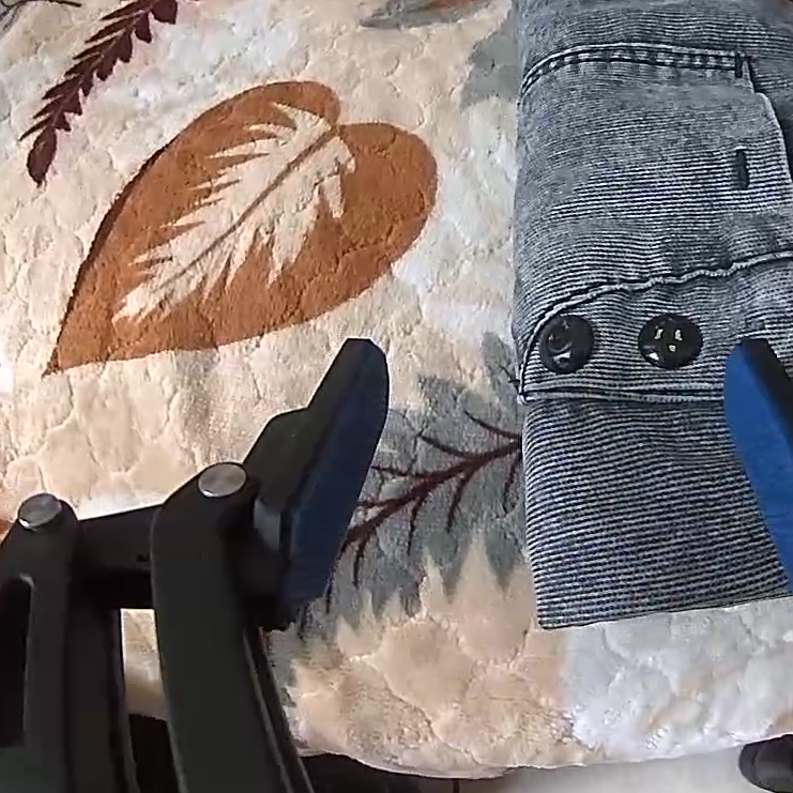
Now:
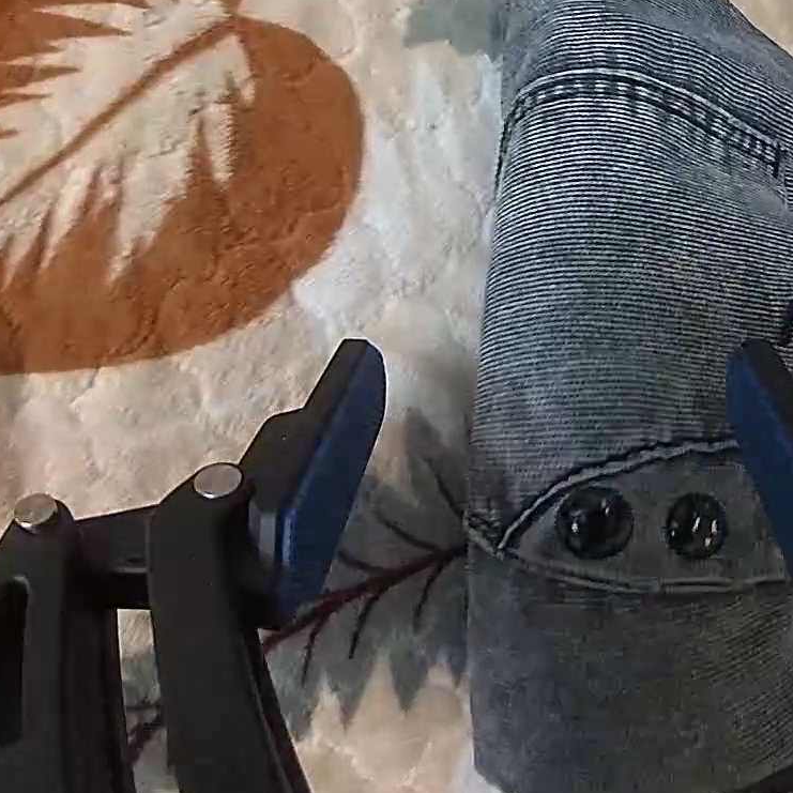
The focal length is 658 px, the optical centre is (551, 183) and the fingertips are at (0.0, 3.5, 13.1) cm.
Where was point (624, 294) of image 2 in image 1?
[579, 185]
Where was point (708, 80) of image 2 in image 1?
[647, 30]
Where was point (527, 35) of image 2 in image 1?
[520, 62]
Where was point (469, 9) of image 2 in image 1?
[509, 70]
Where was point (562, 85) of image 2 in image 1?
[531, 77]
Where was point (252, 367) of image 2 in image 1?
[365, 320]
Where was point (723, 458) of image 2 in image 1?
[692, 284]
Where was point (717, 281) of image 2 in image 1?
[659, 155]
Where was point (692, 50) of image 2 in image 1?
[629, 16]
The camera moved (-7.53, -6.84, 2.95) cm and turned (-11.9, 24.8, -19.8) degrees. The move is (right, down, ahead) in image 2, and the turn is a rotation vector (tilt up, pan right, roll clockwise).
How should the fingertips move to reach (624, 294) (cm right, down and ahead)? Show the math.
Match in image 1: (579, 185)
Lens distortion: small
With the camera's turn undone = (579, 185) rotated by (11.9, -24.8, 19.8) degrees = (306, -1)
Shift in x = 306 - 624 = -318 px
Pixels from centre = 306 - 551 = -245 px
Depth = (focal length · move right - pixels from centre · move ahead) / shift = (658 · (-7.53) - (-245) · 2.95) / (-318) = (-4954.74 - (-722.75)) / (-318) = -4231.99 / (-318) = 13.3 cm
Right of the camera = (x - centre x) · depth / focal length = (624 - 551) · 13.3 / 658 = 1.5 cm
Down from the camera = (y - centre y) · depth / focal length = (294 - 183) · 13.3 / 658 = 2.2 cm
From the fingertips = (right, down, depth) - fingertips = (1.5, 2.2, 13.3) - (0.0, 3.5, 13.1) = (1.5, -1.3, 0.2) cm
Would the fingertips close on that exact spot? maybe
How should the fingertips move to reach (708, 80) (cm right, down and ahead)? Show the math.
Match in image 1: (647, 30)
Lens distortion: small
With the camera's turn undone = (647, 30) rotated by (11.9, -24.8, 19.8) degrees = (435, -131)
Shift in x = 435 - 708 = -273 px
Pixels from centre = 435 - 551 = -116 px
Depth = (focal length · move right - pixels from centre · move ahead) / shift = (658 · (-7.53) - (-116) · 2.95) / (-273) = (-4954.74 - (-342.2)) / (-273) = -4612.54 / (-273) = 16.9 cm
Right of the camera ≈ 4.2 cm
Down from the camera ≈ -2.7 cm
From the fingertips = (right, down, depth) - fingertips = (4.2, -2.7, 16.9) - (0.0, 3.5, 13.1) = (4.2, -6.2, 3.8) cm
Would the fingertips close on that exact spot? no
